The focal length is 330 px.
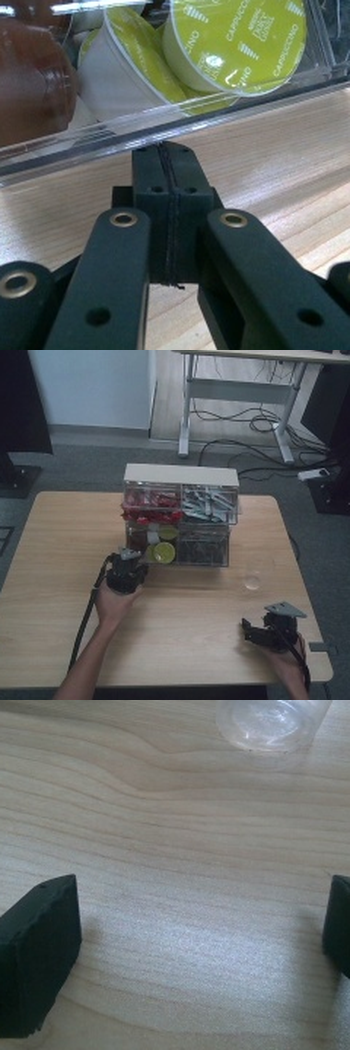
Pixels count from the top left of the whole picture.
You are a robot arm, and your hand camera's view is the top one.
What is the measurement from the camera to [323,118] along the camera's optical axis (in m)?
0.238

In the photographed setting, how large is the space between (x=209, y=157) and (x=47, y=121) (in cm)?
11.7

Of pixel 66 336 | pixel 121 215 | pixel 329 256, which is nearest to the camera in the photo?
pixel 66 336

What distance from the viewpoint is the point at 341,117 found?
244mm

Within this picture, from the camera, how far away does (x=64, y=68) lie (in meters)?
0.097

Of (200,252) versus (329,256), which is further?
(329,256)

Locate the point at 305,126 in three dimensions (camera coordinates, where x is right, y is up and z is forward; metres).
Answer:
(0.086, 0.032, 0.230)

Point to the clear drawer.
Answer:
(44, 147)

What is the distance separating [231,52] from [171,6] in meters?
0.024

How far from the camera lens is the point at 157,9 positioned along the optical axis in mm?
139

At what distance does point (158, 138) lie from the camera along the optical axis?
9.9 cm

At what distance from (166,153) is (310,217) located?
0.111 metres

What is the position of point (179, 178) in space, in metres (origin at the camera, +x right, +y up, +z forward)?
(0.001, -0.001, 0.098)

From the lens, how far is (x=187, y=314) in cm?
14.8

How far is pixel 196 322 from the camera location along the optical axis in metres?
0.147

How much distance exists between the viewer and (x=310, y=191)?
0.664 feet

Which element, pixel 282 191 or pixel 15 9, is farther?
pixel 282 191

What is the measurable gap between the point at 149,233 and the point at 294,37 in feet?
0.301
